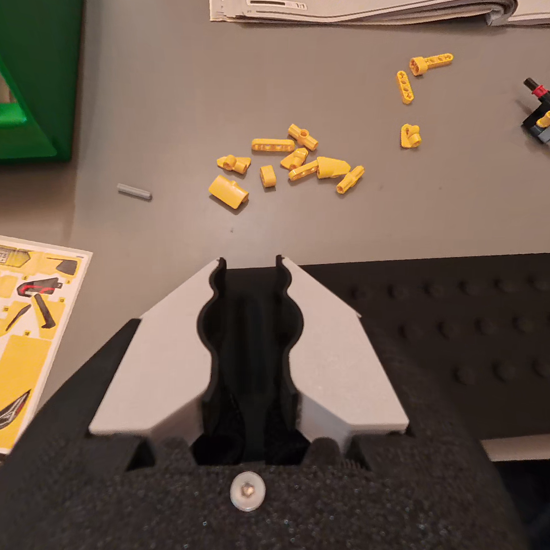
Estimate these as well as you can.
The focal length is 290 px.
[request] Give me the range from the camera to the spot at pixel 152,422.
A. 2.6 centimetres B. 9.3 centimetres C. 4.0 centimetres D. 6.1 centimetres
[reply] D.
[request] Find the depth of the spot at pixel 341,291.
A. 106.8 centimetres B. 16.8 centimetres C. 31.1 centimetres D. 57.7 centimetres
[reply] B.
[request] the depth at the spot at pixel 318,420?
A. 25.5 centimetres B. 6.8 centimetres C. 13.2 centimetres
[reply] B.
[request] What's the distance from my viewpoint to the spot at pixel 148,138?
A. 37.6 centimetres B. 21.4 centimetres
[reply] B.
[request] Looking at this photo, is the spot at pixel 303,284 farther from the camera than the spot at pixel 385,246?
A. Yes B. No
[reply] B.
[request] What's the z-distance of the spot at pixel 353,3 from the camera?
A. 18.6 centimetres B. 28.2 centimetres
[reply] B.
